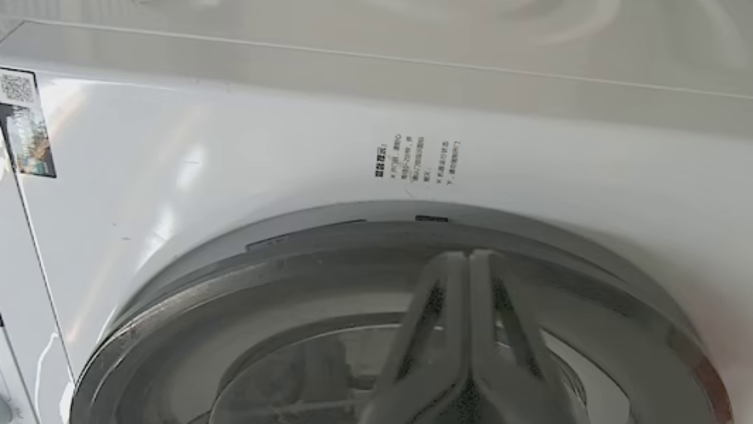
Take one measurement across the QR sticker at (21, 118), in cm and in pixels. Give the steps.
Real size ~ 6.2 cm
Opposite edges: (10, 68), (34, 175)
Size in pixels = sqrt((34 - 10)**2 + (175 - 68)**2) = 110 px
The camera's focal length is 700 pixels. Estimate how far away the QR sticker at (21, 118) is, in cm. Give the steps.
Distance from the camera = focal length * real size / size in pixels = 700 * 6.2 / 110 = 39.5 cm
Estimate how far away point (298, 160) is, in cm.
39.3
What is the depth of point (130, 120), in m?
0.378
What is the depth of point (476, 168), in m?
0.399
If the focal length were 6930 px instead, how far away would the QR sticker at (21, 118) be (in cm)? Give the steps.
Distance from the camera = focal length * real size / size in pixels = 6930 * 6.2 / 110 = 390.6 cm
